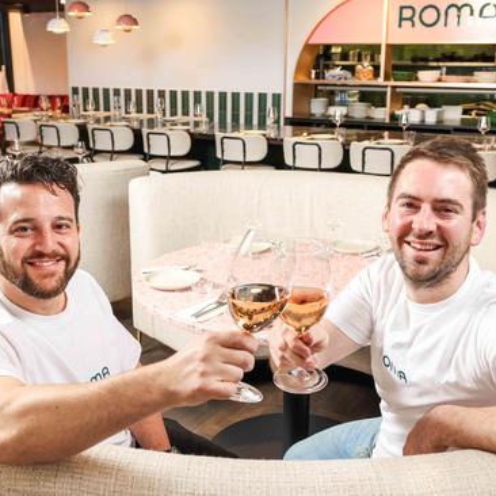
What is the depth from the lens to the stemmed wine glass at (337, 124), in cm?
644.1
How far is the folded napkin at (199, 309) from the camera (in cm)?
196.4
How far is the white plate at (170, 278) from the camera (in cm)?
225.2
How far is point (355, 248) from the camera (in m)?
2.756
